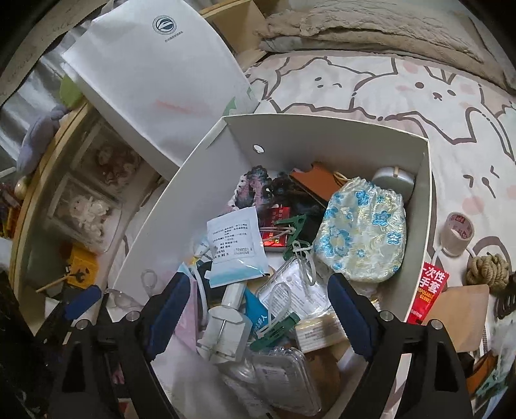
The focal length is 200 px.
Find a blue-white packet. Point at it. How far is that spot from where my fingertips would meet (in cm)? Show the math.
Where the fingertips would meet: at (261, 276), depth: about 12.9 cm
Blue-white packet: at (233, 233), depth: about 22.3 cm
Ahead = object depth - fingertip depth = 22.3 - 12.9 = 9.4 cm
Right of the fingertips: about -3.0 cm
Down from the fingertips: about -2.4 cm
Straight-line distance = sqrt(ahead^2 + right^2 + down^2) = sqrt(9.4^2 + (-3.0)^2 + (-2.4)^2) = 10.2 cm
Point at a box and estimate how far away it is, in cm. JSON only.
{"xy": [278, 141], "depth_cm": 25.1}
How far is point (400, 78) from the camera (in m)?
0.289
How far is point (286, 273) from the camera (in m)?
0.213
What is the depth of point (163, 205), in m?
0.224
